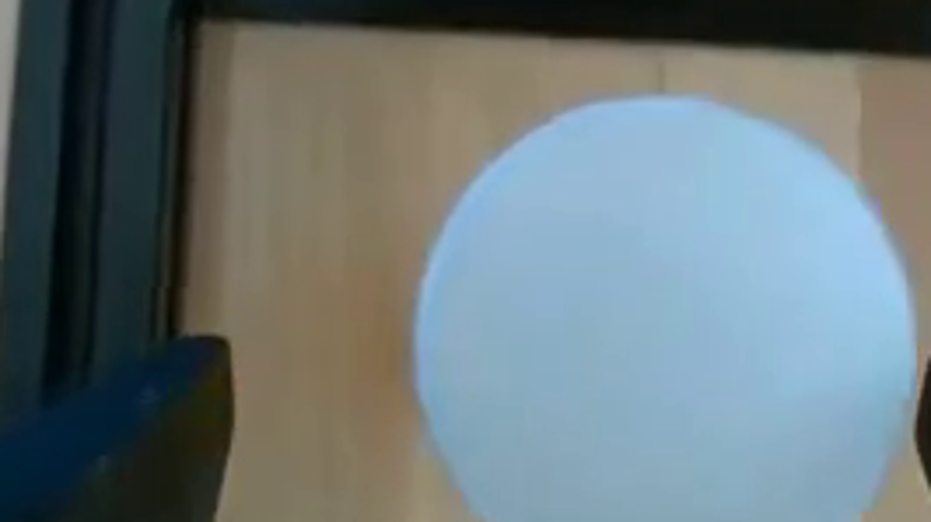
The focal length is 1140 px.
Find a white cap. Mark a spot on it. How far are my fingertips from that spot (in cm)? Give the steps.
Where the fingertips would meet: at (582, 399), depth ~ 11.0 cm
White cap: at (666, 359), depth ~ 10.3 cm
Forward = object depth - fingertip depth = 10.3 - 11.0 = -0.7 cm
Right of the fingertips ~ 0.7 cm
Down from the fingertips ~ -0.5 cm
Distance = sqrt(forward**2 + right**2 + down**2) = sqrt((-0.7)**2 + 0.7**2 + (-0.5)**2) = 1.1 cm
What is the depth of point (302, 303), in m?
0.16
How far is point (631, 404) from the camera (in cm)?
10.3
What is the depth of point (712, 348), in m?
0.10
